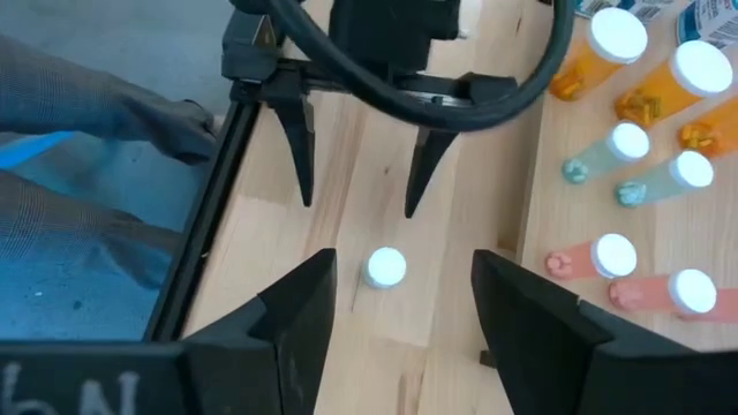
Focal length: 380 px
If you stood behind the camera looking the way it points, which hand would be on the side of the white cap at (x=700, y=63): right or left? Answer: right
In the camera image, which side of the white cap at (x=700, y=63), left or right, is the one farther from the gripper? Answer: right
